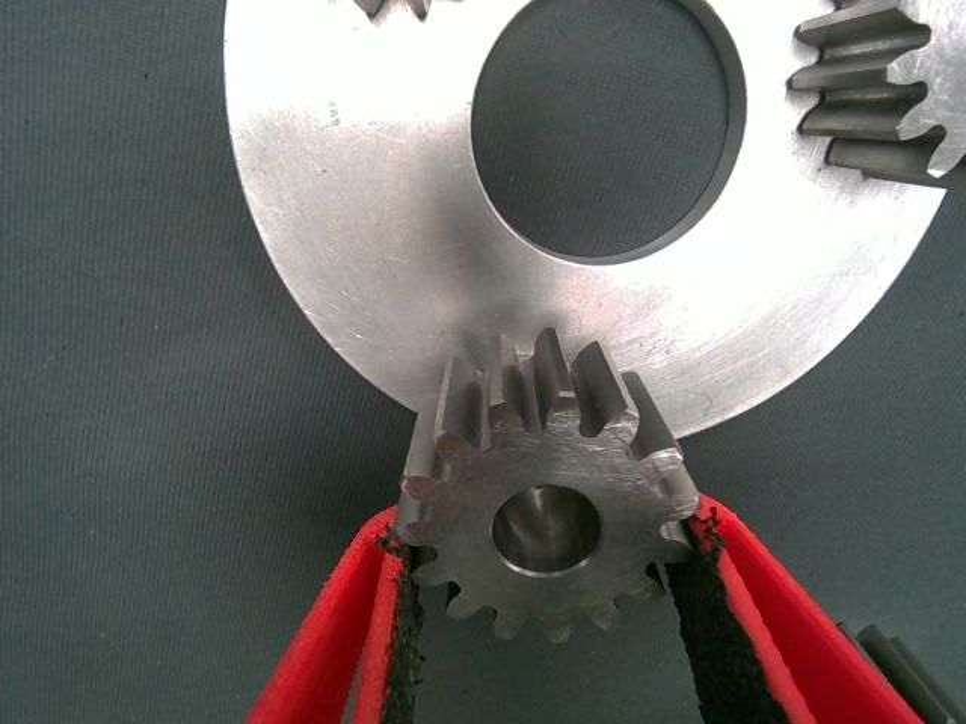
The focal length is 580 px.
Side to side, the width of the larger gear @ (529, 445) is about four centimetres.
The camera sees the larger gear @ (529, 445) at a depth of seven centimetres.
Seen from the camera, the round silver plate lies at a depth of eleven centimetres.
